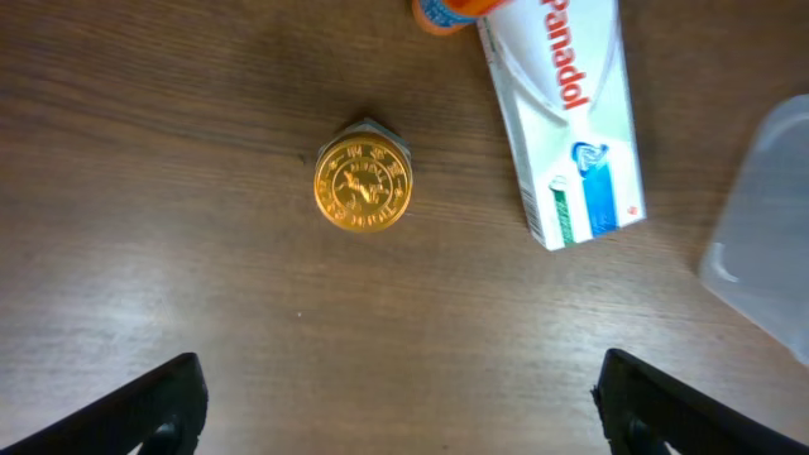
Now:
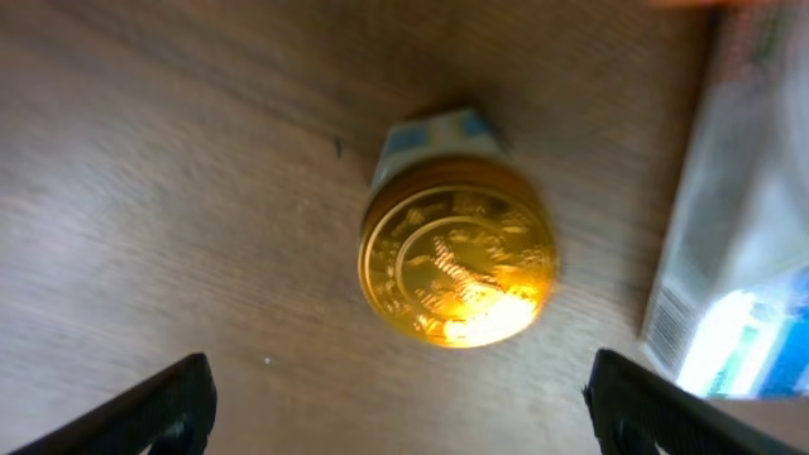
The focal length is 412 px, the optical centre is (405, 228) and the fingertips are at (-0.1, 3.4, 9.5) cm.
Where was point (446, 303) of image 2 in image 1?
[362, 206]
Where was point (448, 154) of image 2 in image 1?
[342, 134]
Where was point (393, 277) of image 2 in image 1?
[333, 199]
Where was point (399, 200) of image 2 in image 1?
[324, 159]
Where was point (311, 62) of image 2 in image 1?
[275, 116]
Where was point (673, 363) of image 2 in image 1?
[541, 233]
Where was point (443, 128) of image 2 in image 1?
[349, 128]
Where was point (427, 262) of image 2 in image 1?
[345, 186]
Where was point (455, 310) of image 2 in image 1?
[367, 208]
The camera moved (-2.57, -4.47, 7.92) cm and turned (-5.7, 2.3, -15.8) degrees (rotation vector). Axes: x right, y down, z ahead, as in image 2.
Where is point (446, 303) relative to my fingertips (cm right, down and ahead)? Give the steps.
In image 1: (362, 206)
Lens distortion: small
With the camera's turn undone = (362, 206) rotated by (5.7, -2.3, 15.8) degrees = (358, 151)
Parallax in y = 151 - 303 = -152 px
Pixels from centre = 151 - 228 = -77 px
Depth = (focal length × move down - pixels from centre × move ahead) / parallax = (412 × (-4.47) - (-77) × 7.92) / (-152) = (-1841.64 - (-609.84)) / (-152) = -1231.8 / (-152) = 8.1 cm
Right of the camera = (x - centre x) × depth / focal length = (446 - 405) × 8.1 / 412 = 0.8 cm
Down from the camera = (y - centre y) × depth / focal length = (303 - 228) × 8.1 / 412 = 1.5 cm
From the fingertips = (right, down, depth) - fingertips = (0.8, 1.5, 8.1) - (-0.1, 3.4, 9.5) = (0.9, -1.9, -1.4) cm
Would closing now pinch that exact spot? no
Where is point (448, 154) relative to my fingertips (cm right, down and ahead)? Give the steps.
In image 1: (342, 134)
Lens distortion: small
With the camera's turn undone = (342, 134) rotated by (5.7, -2.3, 15.8) degrees = (358, 73)
Parallax in x = 358 - 448 = -90 px
Pixels from centre = 358 - 405 = -47 px
Depth = (focal length × move right - pixels from centre × move ahead) / parallax = (412 × (-2.57) - (-47) × 7.92) / (-90) = (-1058.84 - (-372.24)) / (-90) = -686.6 / (-90) = 7.6 cm
Right of the camera = (x - centre x) × depth / focal length = (448 - 405) × 7.6 / 412 = 0.8 cm
Down from the camera = (y - centre y) × depth / focal length = (154 - 228) × 7.6 / 412 = -1.4 cm
From the fingertips = (right, down, depth) - fingertips = (0.8, -1.4, 7.6) - (-0.1, 3.4, 9.5) = (0.9, -4.8, -1.9) cm
Would closing now pinch that exact spot? no
